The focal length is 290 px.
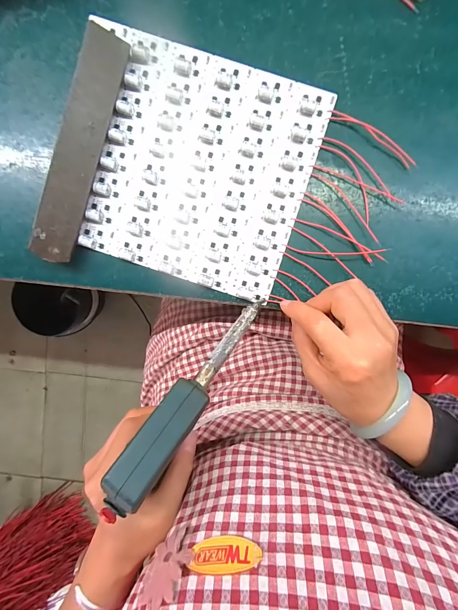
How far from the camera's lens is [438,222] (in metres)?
0.273

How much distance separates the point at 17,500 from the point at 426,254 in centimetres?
147.9

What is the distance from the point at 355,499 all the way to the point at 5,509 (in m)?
1.411

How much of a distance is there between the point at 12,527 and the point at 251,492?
4.221 feet

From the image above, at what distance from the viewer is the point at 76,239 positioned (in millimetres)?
275

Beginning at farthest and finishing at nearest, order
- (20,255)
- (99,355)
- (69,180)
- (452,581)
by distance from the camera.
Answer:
(99,355), (20,255), (69,180), (452,581)

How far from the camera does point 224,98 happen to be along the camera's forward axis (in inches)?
10.66

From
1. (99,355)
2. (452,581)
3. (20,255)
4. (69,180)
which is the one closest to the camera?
(452,581)

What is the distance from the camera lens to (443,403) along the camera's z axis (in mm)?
295

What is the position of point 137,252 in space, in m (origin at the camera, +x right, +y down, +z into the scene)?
(-0.089, -0.051, 0.285)

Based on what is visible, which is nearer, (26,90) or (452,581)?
(452,581)

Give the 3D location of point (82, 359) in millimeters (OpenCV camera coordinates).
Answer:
(-521, 194, 1041)

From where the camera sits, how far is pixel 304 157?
273 mm

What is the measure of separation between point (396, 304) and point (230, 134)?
225 mm

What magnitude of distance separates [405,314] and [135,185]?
28.8 cm

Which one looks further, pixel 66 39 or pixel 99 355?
pixel 99 355

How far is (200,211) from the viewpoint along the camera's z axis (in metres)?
0.280

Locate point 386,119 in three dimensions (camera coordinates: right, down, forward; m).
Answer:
(0.145, -0.170, 0.269)

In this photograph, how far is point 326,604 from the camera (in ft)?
0.473

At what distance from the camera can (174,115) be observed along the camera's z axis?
273 mm

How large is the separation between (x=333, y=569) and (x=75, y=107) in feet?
1.225

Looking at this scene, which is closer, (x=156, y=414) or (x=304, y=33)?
(x=156, y=414)

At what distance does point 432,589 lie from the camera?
0.143m
